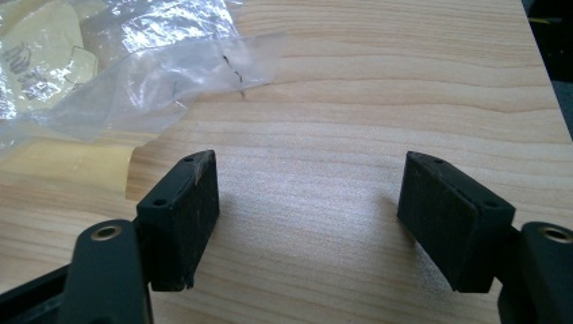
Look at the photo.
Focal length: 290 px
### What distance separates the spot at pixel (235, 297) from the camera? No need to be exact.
9 cm

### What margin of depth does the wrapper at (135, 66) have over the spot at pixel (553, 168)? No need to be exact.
2 cm

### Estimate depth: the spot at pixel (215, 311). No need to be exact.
9 cm

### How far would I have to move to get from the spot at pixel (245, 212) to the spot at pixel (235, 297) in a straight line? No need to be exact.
3 cm

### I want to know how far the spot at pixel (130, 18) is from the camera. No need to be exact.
16 cm

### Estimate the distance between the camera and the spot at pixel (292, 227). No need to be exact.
11 cm

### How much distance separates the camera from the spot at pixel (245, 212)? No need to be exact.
11 cm

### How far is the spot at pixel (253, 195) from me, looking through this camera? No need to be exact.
11 cm

